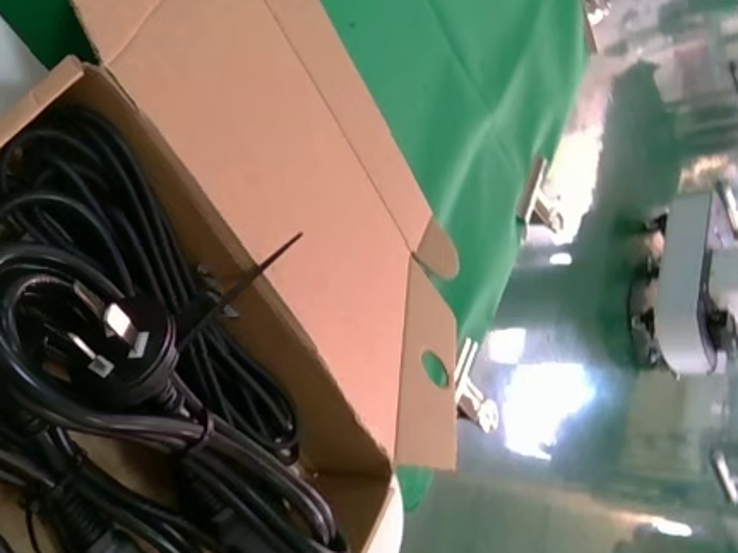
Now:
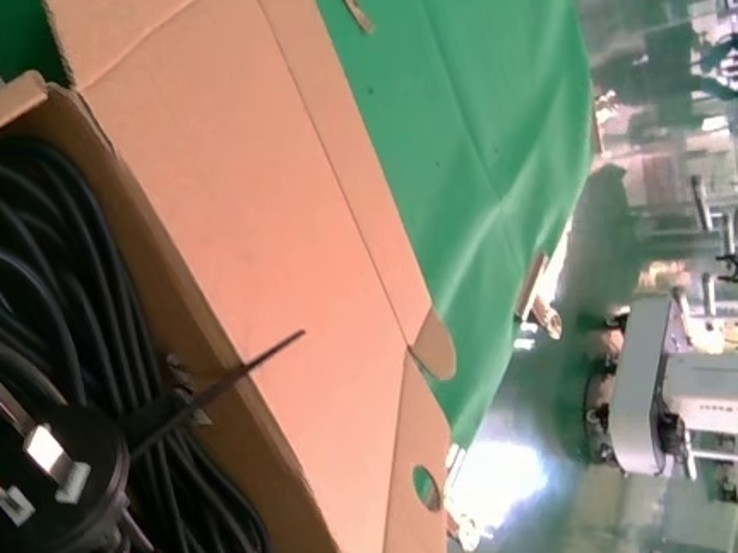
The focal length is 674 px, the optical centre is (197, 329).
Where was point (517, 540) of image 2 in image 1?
[572, 455]
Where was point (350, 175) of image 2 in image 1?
[341, 105]
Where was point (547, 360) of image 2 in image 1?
[585, 271]
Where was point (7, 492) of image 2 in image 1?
[96, 355]
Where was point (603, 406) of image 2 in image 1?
[648, 311]
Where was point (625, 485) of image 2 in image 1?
[681, 389]
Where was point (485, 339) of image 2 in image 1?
[488, 242]
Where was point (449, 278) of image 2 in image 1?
[447, 190]
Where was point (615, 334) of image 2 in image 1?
[656, 237]
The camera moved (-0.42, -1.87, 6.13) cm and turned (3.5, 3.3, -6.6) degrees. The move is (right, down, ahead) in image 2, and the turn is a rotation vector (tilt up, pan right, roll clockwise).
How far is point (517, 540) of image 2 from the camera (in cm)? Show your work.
Same point in image 1: (572, 455)
Lens distortion: small
With the camera's turn undone = (572, 455) rotated by (-3.5, -3.3, 6.6) degrees = (509, 533)
Parallax in x = 509 - 517 = -8 px, too small to triangulate
Depth ≈ 260.5 cm
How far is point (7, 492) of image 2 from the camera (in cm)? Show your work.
Same point in image 1: (96, 355)
Lens distortion: small
With the camera's turn undone = (96, 355) rotated by (-3.5, -3.3, 6.6) degrees = (51, 383)
Parallax in y = 383 - 492 = -109 px
Pixels from centre = 383 - 329 = 54 px
Depth = (focal length · move down - pixels from centre · move ahead) / parallax = (674 · (-1.87) - 54 · 6.13) / (-109) = (-1260.38 - 331.02) / (-109) = -1591.4 / (-109) = 14.6 cm
